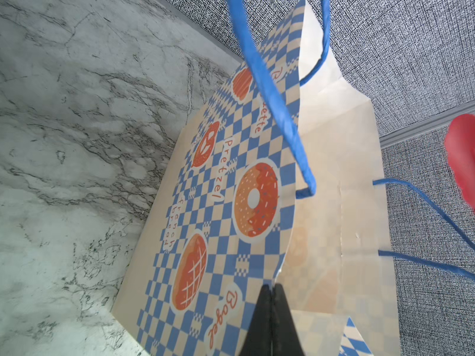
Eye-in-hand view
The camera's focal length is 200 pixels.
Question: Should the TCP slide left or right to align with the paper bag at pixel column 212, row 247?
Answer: left

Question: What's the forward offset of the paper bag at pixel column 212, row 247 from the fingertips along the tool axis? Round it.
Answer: 4 centimeters

